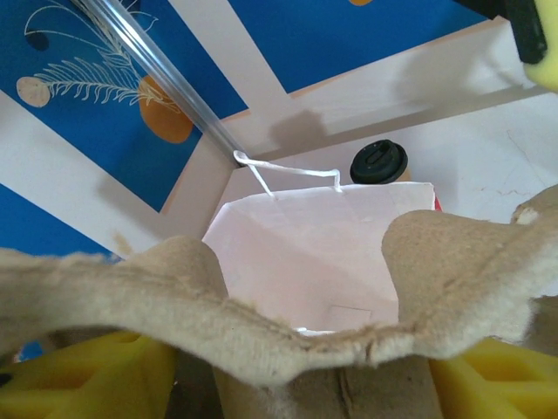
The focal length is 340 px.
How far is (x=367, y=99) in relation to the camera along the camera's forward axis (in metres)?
0.715

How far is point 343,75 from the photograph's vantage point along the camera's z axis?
0.687 m

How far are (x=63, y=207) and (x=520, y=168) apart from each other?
0.735 m

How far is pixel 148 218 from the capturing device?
2.374ft

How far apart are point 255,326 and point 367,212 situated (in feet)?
0.801

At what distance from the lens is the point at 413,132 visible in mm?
658

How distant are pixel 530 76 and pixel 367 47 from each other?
0.623 m

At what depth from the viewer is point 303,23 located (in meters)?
0.624

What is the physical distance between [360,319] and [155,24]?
0.689m

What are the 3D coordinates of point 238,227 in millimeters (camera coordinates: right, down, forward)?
(-44, 20, 370)

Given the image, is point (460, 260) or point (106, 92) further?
point (106, 92)

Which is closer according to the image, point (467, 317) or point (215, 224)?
point (467, 317)

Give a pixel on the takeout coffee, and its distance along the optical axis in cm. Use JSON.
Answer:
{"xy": [379, 162], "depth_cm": 50.6}

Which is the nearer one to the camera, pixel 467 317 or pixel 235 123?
pixel 467 317

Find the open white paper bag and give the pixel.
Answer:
(314, 253)

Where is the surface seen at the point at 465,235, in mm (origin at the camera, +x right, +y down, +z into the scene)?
(45, 6, 83)

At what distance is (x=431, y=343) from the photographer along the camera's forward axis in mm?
70

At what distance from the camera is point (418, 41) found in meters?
0.594

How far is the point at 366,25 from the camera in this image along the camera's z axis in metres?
0.596

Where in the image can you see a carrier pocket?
(323, 388)
